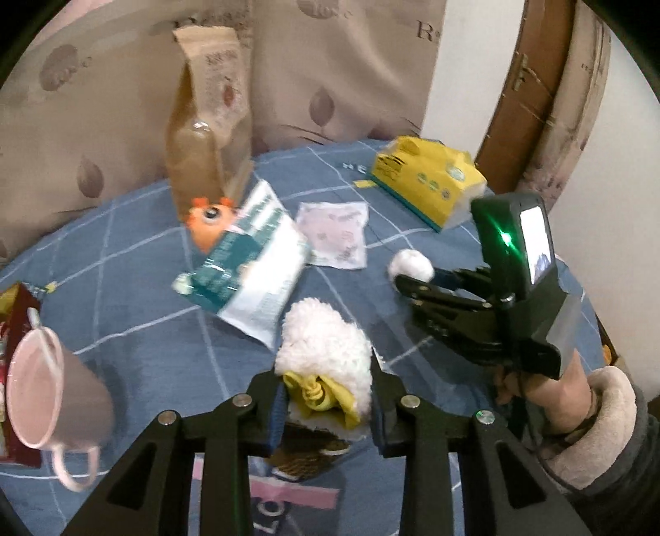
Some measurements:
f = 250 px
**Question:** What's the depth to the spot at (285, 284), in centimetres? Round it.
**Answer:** 20cm

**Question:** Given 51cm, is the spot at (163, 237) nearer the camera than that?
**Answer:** yes

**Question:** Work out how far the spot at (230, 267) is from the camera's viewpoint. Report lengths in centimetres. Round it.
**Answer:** 17cm

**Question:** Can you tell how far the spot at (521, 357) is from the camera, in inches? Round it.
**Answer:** 5in

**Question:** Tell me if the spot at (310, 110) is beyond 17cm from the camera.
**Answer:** yes

